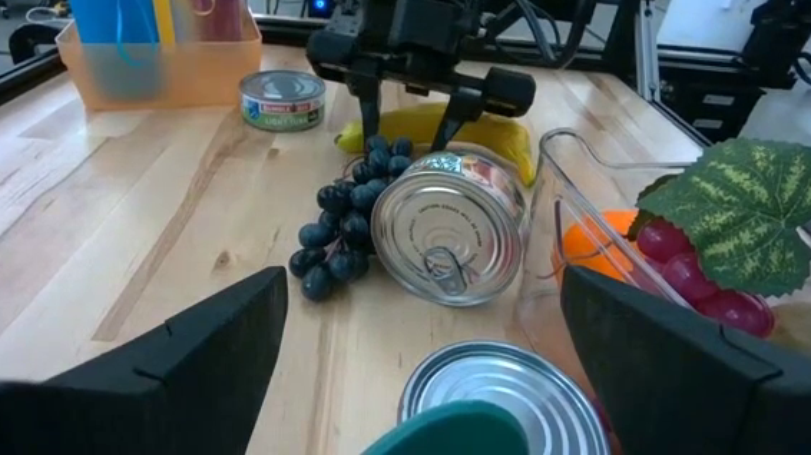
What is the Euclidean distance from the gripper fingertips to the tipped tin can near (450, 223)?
0.139 meters
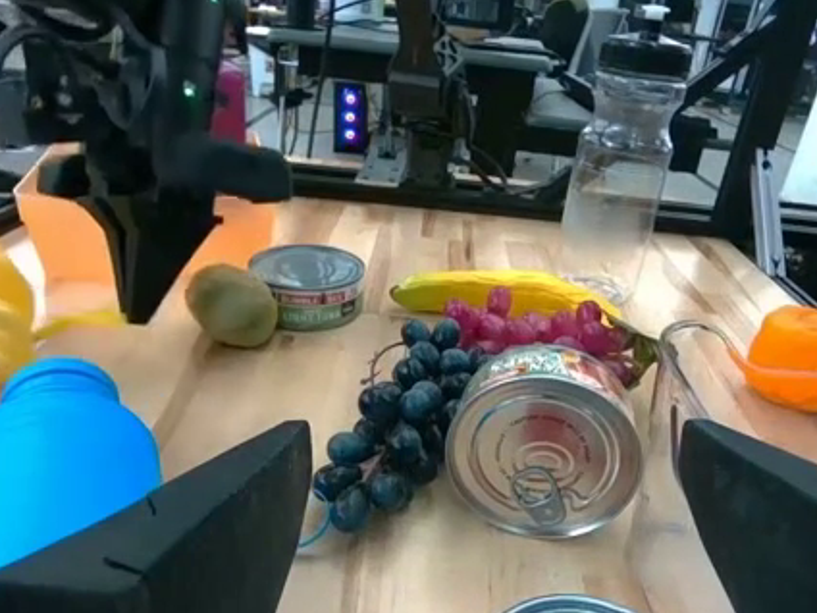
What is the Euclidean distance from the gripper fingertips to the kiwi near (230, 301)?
0.316 meters
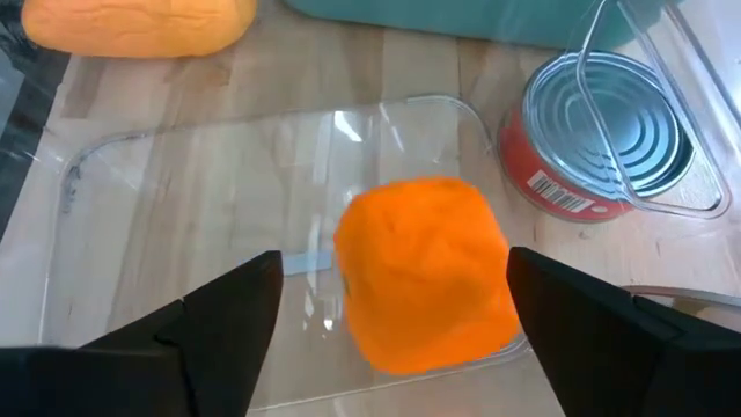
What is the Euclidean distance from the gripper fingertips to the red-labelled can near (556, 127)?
0.131 meters
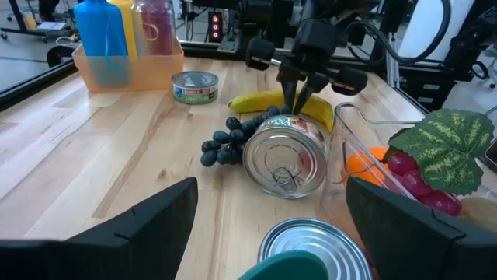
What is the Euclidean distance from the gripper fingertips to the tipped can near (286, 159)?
0.142 meters
